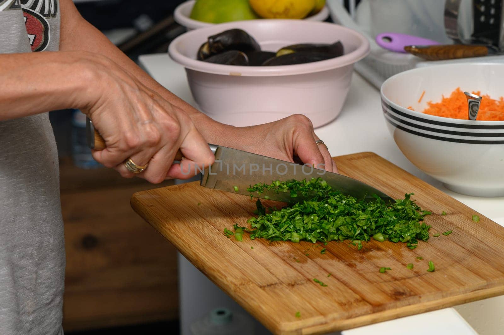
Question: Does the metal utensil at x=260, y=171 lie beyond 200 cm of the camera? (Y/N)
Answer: N

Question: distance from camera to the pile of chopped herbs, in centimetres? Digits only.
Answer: 87.9

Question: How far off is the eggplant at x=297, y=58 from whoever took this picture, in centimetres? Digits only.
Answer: 108.1

